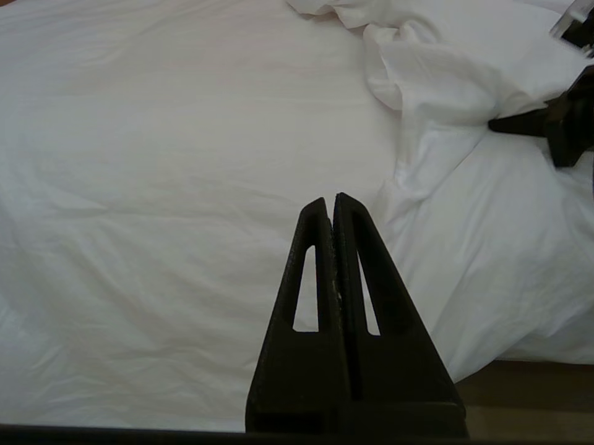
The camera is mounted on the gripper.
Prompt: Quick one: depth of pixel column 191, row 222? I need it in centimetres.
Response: 41.9 centimetres

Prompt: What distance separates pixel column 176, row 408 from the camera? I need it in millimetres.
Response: 496 millimetres

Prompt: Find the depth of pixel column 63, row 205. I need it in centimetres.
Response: 42.4 centimetres

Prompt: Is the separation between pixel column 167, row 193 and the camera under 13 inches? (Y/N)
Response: N

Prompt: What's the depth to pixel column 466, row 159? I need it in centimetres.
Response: 36.3 centimetres

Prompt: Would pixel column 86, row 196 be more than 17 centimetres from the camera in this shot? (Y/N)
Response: Y

